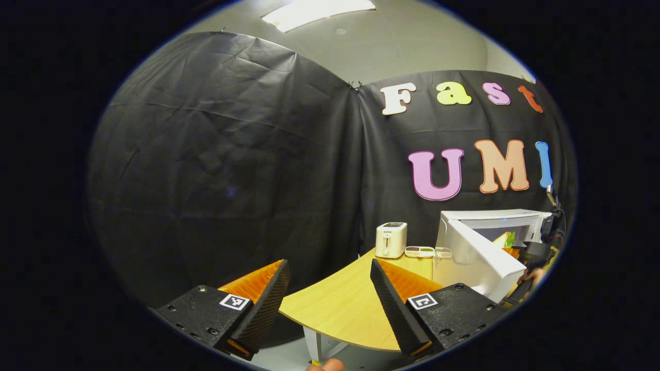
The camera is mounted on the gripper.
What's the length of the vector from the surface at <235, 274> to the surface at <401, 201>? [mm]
That's roughly 881mm.
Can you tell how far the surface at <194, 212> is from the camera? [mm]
Roughly 348mm.
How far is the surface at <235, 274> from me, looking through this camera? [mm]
Around 401mm.
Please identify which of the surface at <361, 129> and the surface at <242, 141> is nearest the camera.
The surface at <242, 141> is closer to the camera.
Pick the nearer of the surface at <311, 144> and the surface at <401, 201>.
The surface at <311, 144> is nearer.
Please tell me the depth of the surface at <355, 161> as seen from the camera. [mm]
About 928mm from the camera.
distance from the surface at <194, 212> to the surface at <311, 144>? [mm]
I get 544mm.
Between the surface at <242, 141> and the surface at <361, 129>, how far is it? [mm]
Straight line: 789mm.
